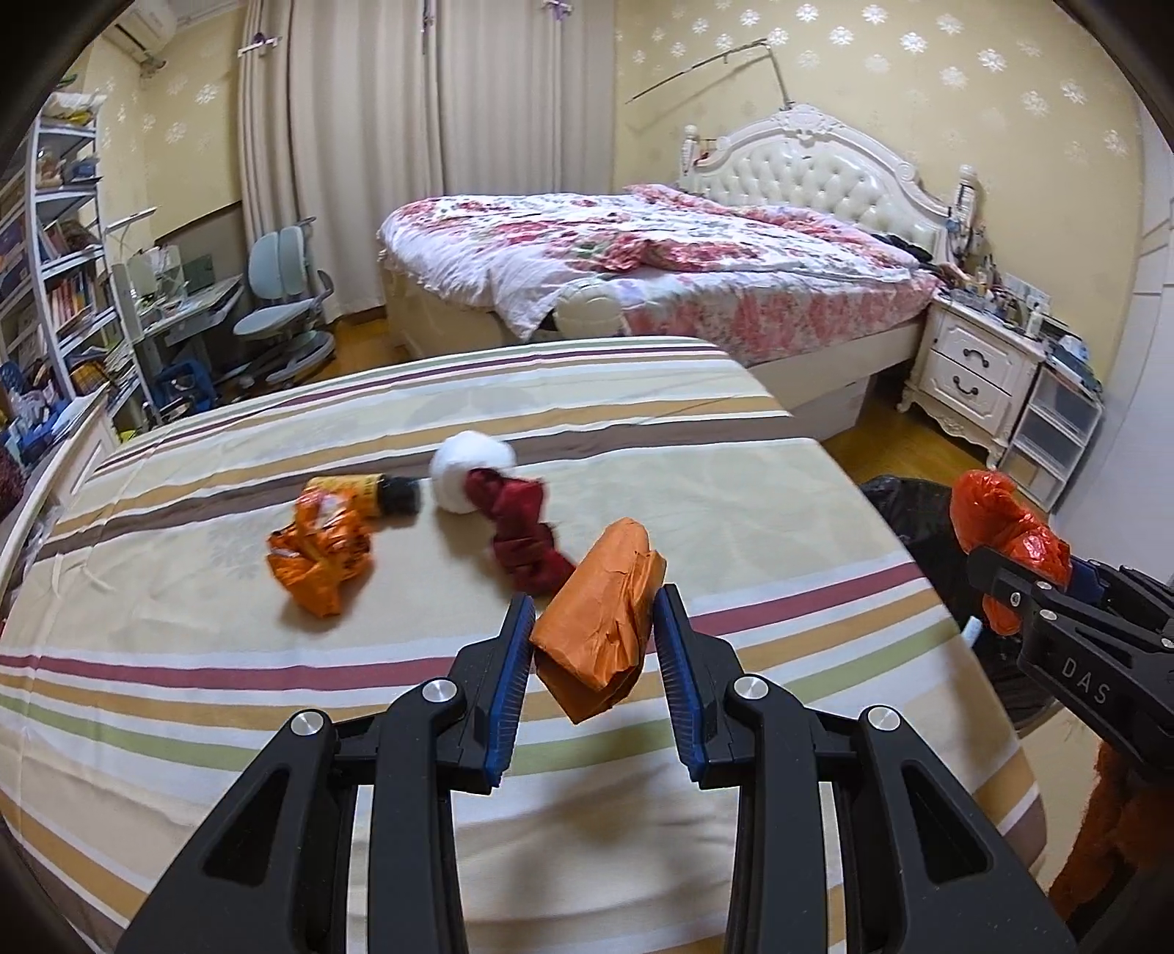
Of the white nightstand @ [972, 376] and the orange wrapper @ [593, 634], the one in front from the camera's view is the orange wrapper.
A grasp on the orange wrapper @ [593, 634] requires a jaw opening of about 1 in.
